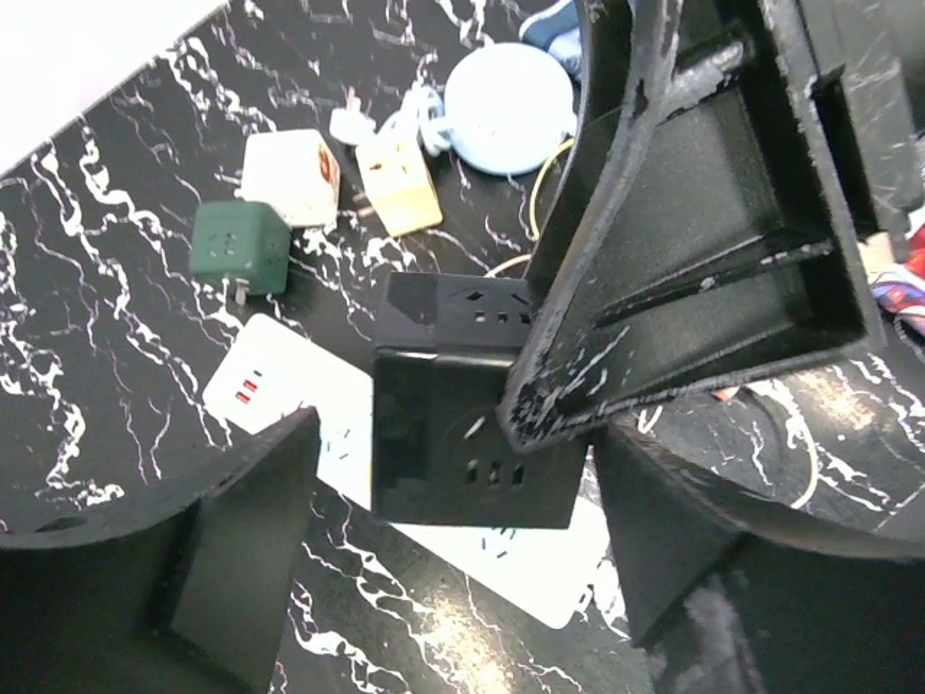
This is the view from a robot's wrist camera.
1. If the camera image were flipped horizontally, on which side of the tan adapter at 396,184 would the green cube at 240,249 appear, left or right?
Right
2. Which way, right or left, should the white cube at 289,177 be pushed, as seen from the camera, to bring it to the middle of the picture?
Right
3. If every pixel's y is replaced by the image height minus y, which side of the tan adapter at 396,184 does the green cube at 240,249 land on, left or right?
Left
